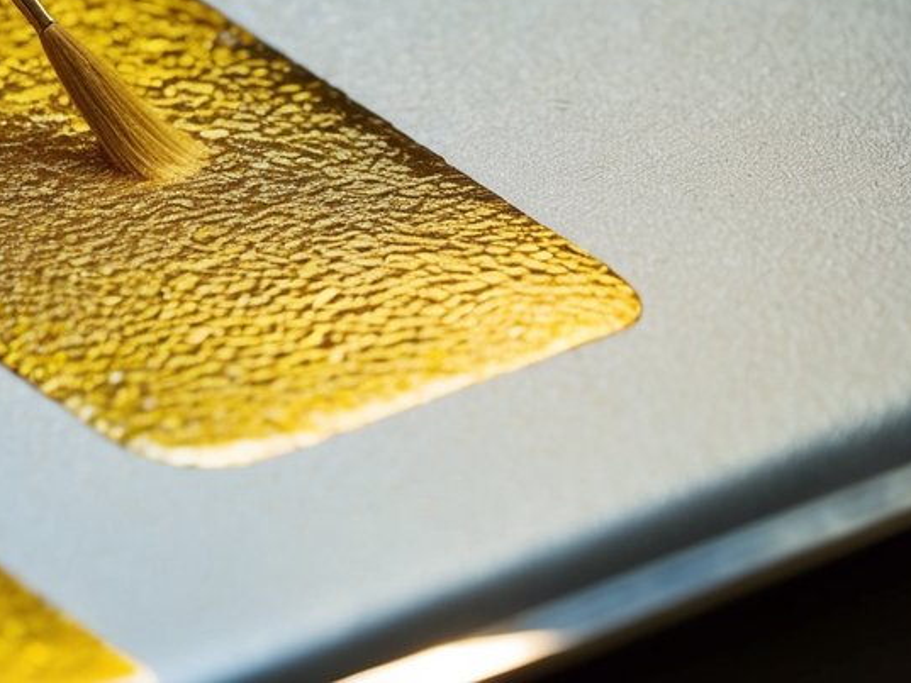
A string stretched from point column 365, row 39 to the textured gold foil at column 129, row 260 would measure 6 centimetres.
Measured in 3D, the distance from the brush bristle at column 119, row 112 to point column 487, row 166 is 5 centimetres.
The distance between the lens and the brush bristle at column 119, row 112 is 46 centimetres.
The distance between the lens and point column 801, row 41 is 48 centimetres.
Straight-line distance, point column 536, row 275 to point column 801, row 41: 6 centimetres.
